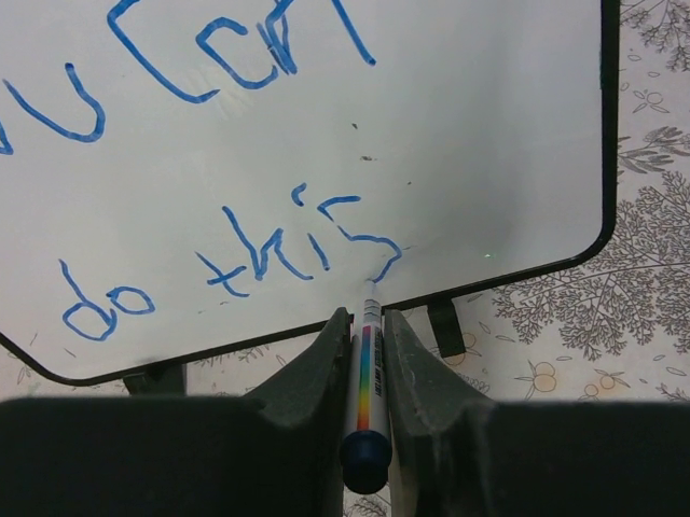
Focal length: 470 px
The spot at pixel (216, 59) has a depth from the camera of fifteen centimetres.
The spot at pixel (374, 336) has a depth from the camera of thirteen centimetres.
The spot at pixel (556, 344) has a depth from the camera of twenty-three centimetres.
